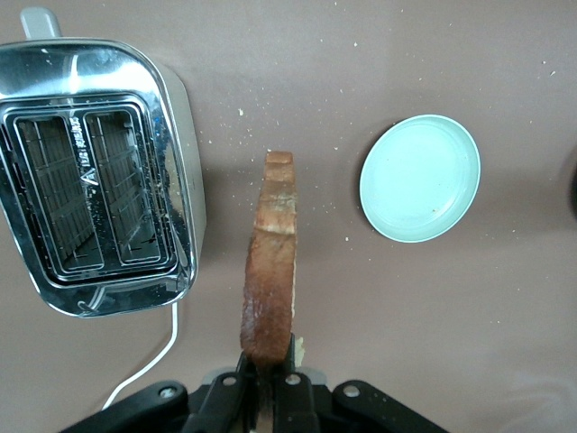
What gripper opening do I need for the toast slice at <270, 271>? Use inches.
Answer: 0.7
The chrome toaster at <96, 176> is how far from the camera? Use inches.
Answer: 11.7
